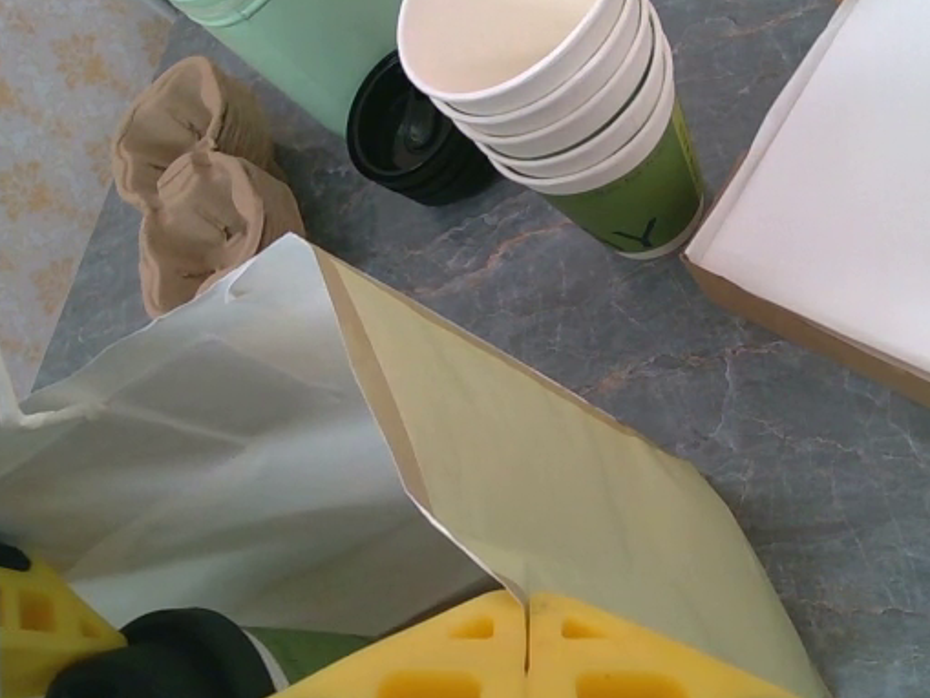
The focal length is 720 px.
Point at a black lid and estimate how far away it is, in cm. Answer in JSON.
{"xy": [404, 145], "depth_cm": 44.4}
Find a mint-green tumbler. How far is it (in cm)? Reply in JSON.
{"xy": [307, 11], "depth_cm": 40.5}
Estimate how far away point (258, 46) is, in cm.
41.6
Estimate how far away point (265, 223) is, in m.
0.419
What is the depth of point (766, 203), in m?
0.315
